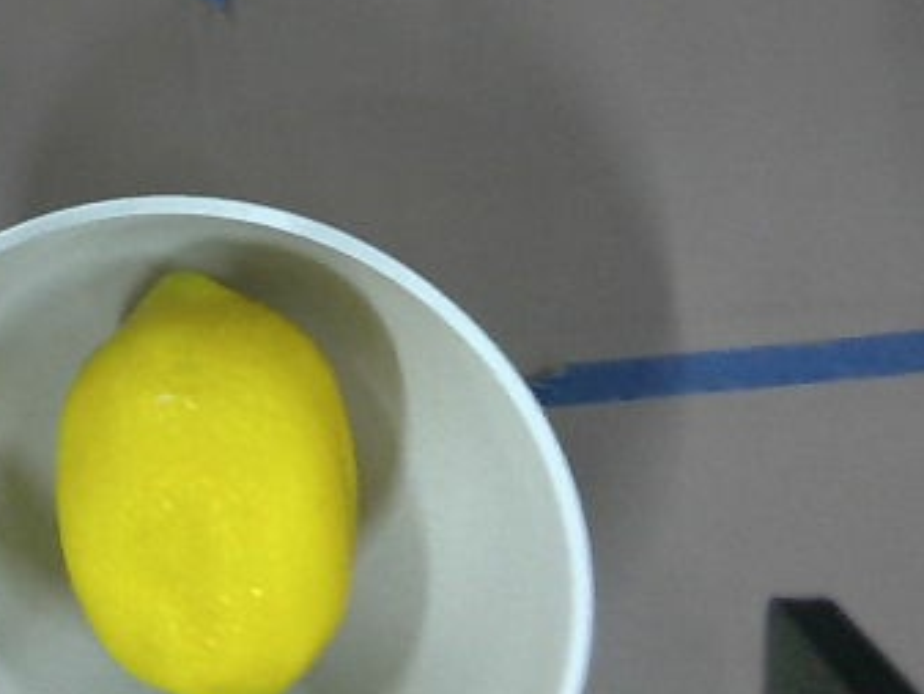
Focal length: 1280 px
fingertip plane to the lemon seen at (204, 456): 8 cm.
left or right the lemon seen at (204, 456): Left.
